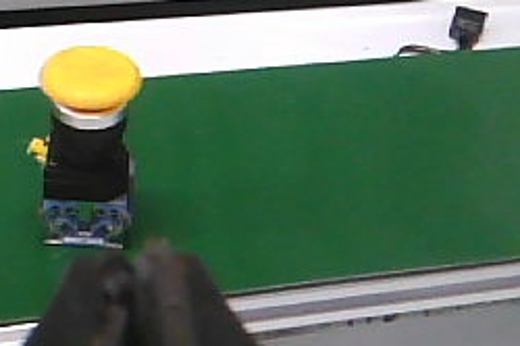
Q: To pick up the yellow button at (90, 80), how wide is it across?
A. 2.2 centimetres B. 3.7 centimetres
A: B. 3.7 centimetres
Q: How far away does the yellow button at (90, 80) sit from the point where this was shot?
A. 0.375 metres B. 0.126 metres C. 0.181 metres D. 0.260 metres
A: A. 0.375 metres
